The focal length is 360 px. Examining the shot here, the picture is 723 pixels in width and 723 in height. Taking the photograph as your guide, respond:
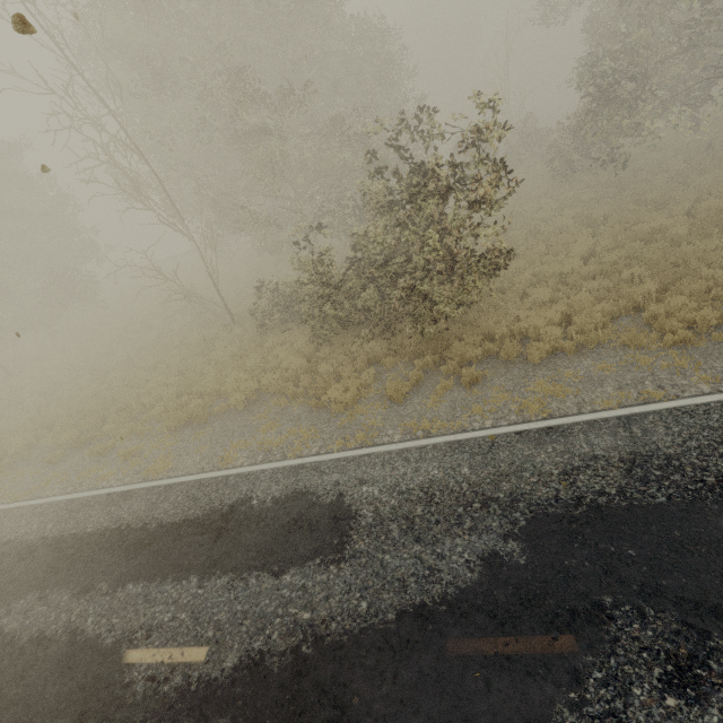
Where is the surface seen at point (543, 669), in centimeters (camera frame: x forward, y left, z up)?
(410, -207, -349)

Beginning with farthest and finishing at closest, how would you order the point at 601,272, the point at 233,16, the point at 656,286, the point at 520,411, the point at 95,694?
1. the point at 233,16
2. the point at 601,272
3. the point at 656,286
4. the point at 520,411
5. the point at 95,694

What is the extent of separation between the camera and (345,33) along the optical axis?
61.4 ft

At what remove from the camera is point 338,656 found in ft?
15.7

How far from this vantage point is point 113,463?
35.1 ft

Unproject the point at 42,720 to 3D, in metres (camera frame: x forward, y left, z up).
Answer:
(5.20, 4.59, -5.16)

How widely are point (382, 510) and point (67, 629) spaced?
584 cm

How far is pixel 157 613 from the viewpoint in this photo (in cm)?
603

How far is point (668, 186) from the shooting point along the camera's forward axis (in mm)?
14992

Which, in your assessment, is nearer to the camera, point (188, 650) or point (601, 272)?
point (188, 650)

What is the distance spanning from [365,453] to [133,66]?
701 inches

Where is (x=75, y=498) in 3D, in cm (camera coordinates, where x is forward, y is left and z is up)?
(953, 755, -362)

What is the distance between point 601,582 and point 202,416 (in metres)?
10.2

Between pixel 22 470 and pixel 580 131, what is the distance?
29157mm

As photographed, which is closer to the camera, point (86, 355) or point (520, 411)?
point (520, 411)

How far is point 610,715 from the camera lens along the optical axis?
3674 millimetres

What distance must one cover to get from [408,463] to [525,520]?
2333 mm

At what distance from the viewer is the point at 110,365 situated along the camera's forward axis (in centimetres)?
1781

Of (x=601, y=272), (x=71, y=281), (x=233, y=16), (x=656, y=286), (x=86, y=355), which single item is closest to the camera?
(x=656, y=286)

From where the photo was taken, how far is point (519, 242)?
1523 centimetres

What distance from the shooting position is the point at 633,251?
11.5 m

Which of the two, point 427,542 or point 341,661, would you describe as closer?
point 341,661
